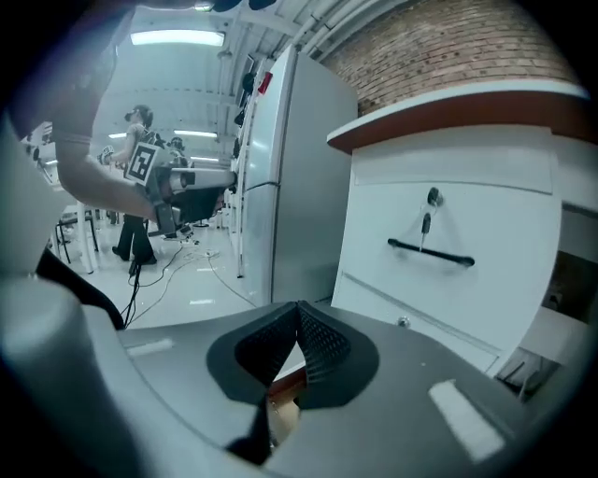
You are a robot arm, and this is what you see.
What is the distance between the point at (335, 156) and the point at (405, 207), measured point to point?
A. 92 centimeters
B. 47 centimeters
C. 66 centimeters
=> C.
How much farther than the point at (282, 115) is the point at (335, 156) from the camera?
A. 11 centimeters
B. 21 centimeters
=> B.
What's the additional depth of the point at (251, 273) compared with the point at (372, 245)?
A. 54 centimeters
B. 27 centimeters
C. 13 centimeters
D. 7 centimeters
=> A.
What distance separates the point at (350, 281) from the camera?
A. 12 centimeters
B. 28 centimeters
C. 41 centimeters
D. 18 centimeters
=> B.
Please identify which of the point at (405, 207) and the point at (201, 193) is nearest the camera.
A. the point at (405, 207)
B. the point at (201, 193)
=> A.
What's the as-the-crow-flies distance from the point at (201, 193) to the point at (251, 273)?
A. 409 centimeters
B. 220 centimeters
C. 63 centimeters
D. 118 centimeters
=> C.
